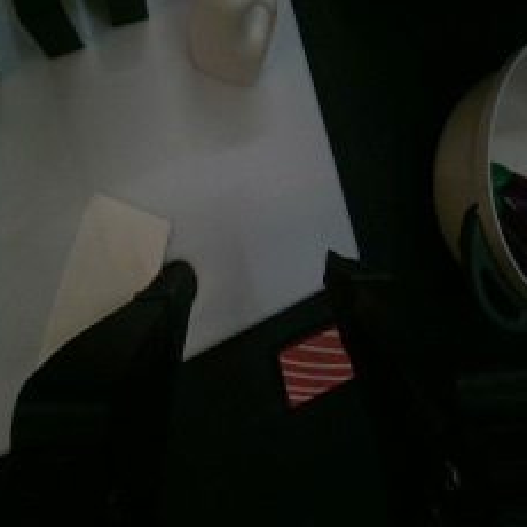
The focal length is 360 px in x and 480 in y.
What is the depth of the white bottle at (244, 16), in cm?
17.1
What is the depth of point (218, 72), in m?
0.203
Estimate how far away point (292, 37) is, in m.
0.219
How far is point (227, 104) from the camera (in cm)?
21.0
